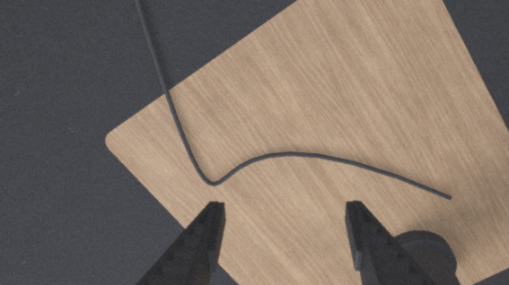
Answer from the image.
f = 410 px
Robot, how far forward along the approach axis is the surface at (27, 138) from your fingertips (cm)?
27.2 cm
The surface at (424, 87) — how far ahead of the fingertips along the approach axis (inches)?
10.8 in
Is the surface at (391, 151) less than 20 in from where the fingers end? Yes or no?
yes
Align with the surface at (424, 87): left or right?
right
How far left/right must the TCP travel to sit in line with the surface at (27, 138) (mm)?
272 mm left
